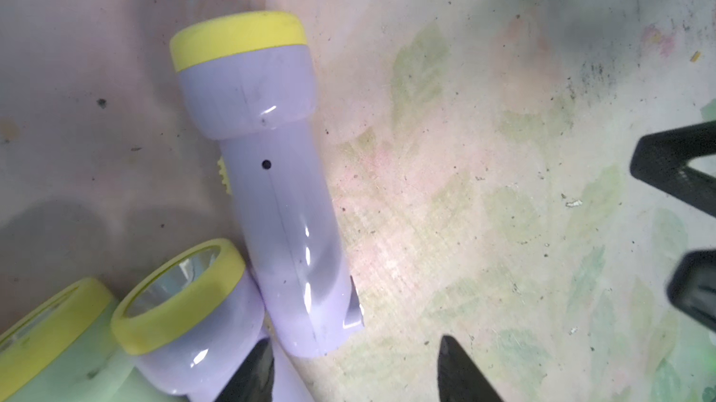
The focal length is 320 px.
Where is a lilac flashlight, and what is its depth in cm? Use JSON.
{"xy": [274, 190], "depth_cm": 11.0}
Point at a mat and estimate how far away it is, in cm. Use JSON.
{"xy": [528, 77], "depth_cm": 17.1}
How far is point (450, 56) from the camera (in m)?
0.158
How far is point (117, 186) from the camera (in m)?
0.129
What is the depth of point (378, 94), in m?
0.151
